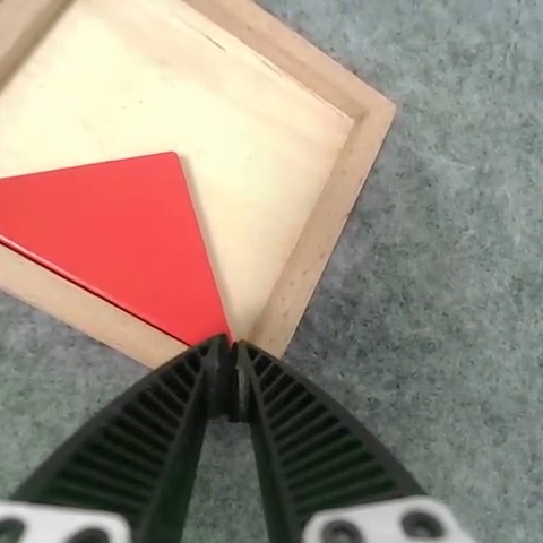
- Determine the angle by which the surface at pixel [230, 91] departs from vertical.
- 90°.
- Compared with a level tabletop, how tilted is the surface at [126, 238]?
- 2°.
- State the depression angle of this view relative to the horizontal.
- 69°.
